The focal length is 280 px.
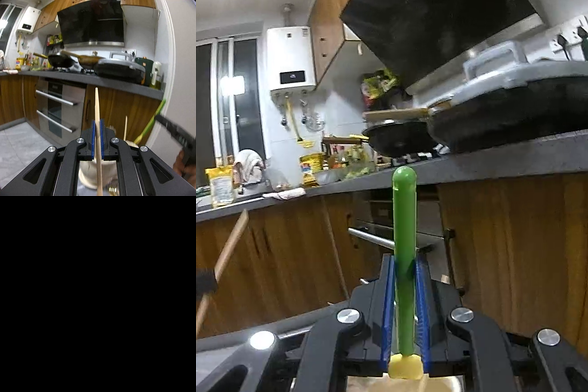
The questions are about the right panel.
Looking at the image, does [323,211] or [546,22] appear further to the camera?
[323,211]

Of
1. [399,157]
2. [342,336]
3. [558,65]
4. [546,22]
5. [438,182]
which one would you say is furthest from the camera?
[399,157]

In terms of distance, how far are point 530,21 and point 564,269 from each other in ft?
2.71

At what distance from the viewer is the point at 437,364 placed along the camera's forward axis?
65mm

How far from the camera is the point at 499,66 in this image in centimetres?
42.4

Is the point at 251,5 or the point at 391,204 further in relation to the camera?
the point at 251,5

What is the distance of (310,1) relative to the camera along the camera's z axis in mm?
1825

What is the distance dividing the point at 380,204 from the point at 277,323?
3.654 ft

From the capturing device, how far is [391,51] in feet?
4.22

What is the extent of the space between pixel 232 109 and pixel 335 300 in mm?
1662

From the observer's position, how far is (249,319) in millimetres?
1320

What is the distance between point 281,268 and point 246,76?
161.4cm

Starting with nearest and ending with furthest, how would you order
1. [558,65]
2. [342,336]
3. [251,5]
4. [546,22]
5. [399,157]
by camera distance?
[342,336]
[558,65]
[546,22]
[399,157]
[251,5]

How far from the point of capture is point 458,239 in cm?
53.8

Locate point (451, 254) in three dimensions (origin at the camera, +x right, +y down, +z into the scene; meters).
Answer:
(0.126, 0.125, 0.570)

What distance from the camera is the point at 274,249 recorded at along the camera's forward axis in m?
1.40

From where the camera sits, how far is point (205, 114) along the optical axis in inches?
69.76

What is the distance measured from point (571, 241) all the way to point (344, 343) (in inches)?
13.62

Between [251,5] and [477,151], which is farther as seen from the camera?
[251,5]

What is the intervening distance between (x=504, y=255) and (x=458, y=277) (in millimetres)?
156

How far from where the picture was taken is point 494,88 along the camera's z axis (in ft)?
1.13

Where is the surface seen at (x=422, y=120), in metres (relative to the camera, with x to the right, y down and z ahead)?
(0.125, -0.312, 1.102)

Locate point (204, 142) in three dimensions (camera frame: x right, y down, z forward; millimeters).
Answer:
(-1473, -421, 1773)
